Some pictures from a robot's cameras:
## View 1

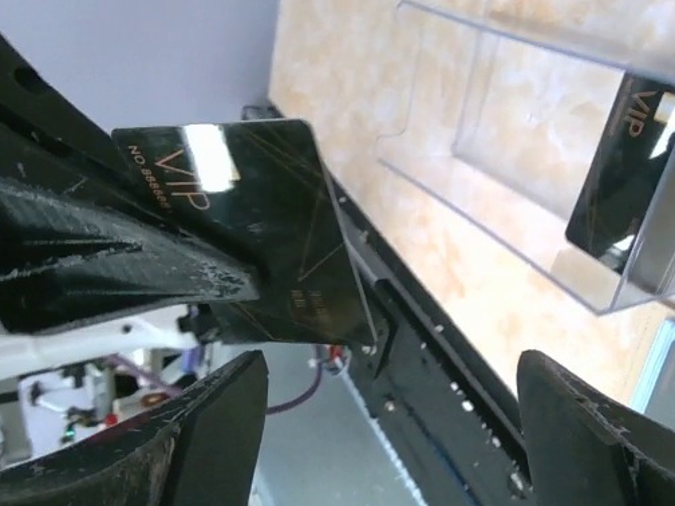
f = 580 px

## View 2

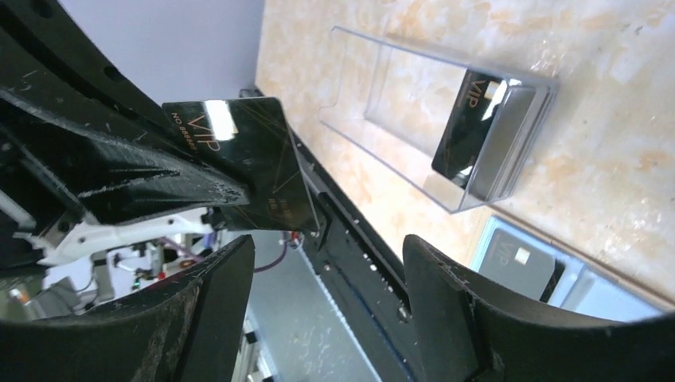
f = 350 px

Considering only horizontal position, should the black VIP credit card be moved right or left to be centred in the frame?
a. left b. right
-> a.
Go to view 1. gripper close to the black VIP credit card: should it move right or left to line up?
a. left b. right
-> b.
